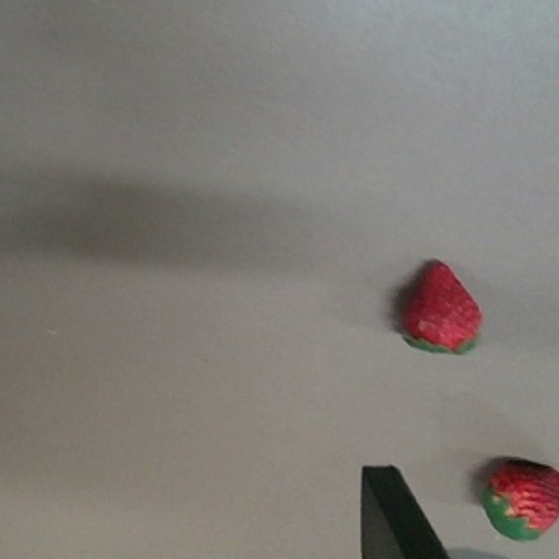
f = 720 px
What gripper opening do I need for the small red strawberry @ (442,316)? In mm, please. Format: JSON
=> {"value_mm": 29}
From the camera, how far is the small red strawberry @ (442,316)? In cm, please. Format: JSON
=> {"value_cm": 29.8}
